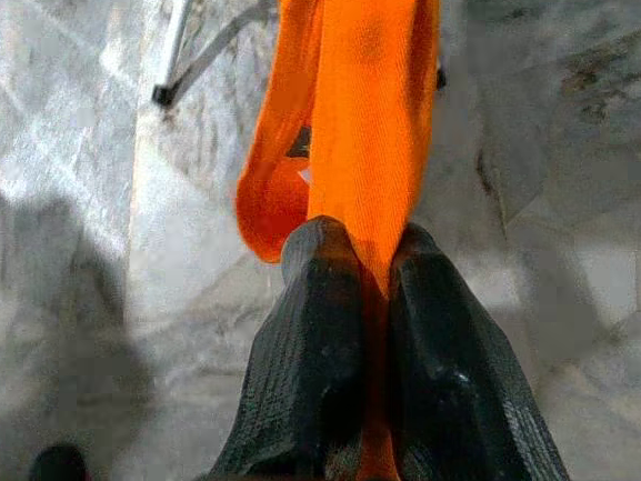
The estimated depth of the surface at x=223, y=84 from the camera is 762 mm.
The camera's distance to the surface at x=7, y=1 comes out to 777 mm.
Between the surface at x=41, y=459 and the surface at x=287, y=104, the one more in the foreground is the surface at x=287, y=104.
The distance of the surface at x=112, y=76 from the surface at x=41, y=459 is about 592 mm.
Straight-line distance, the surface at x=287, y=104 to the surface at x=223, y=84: 681 mm.
